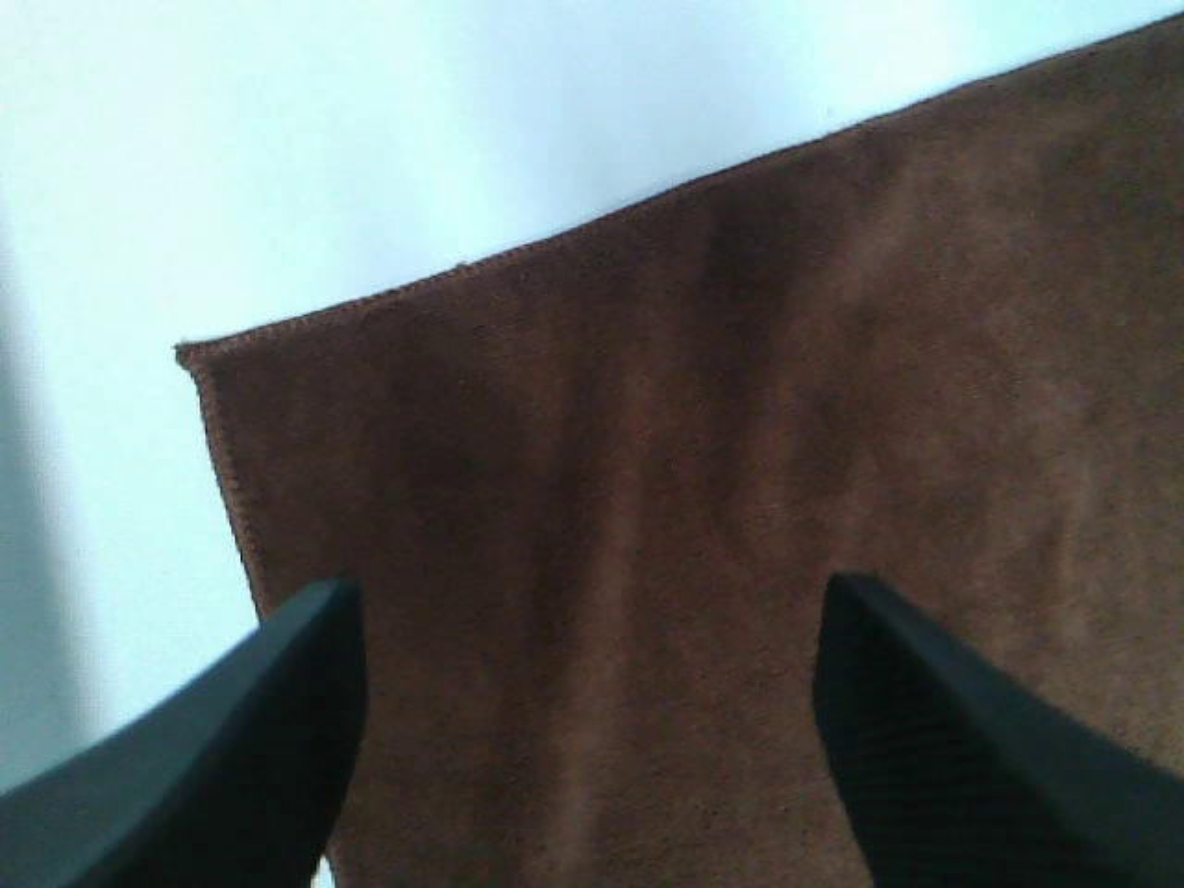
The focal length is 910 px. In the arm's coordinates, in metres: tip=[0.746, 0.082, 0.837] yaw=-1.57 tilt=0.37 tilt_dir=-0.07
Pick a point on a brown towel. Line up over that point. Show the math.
Brown towel: at (594, 454)
Spot straight below the gripper: (567, 531)
Error right in the picture ≈ 0.007 m
Error up in the picture ≈ 0.019 m
Picture right, in the arm's axes = (cos(yaw), sin(yaw)) = (cos(-1.57), sin(-1.57)) = (0.001, -1.000)
Picture up, in the arm's axes = (-sin(yaw), cos(yaw)) = (1.000, 0.001)
Move = error right × picture right + error up × picture up = 0.007 × (0.001, -1.000) + 0.019 × (1.000, 0.001) = (0.019, -0.007) m
New position = tip + move = (0.746, 0.082) + (0.019, -0.007) = (0.765, 0.075) m
Distance to move = √(0.019² + (-0.007)²) = 0.02025 m
Already lined up (within 0.02 m)? 0.02025 ≥ 0.02, so no
